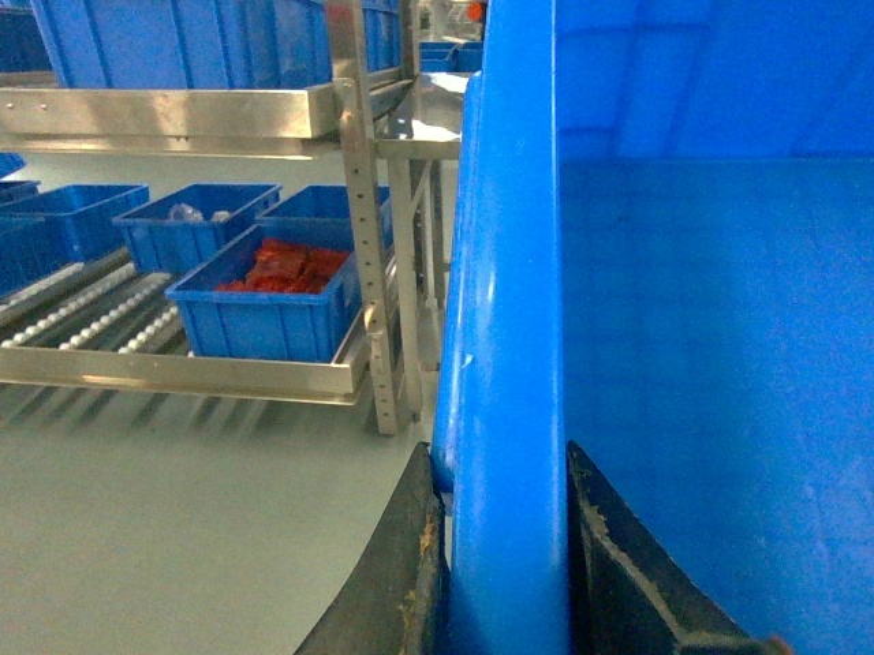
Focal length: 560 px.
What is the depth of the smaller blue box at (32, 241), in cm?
165.3
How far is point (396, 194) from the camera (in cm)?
114.5
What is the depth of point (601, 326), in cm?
25.6
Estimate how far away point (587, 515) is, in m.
0.075
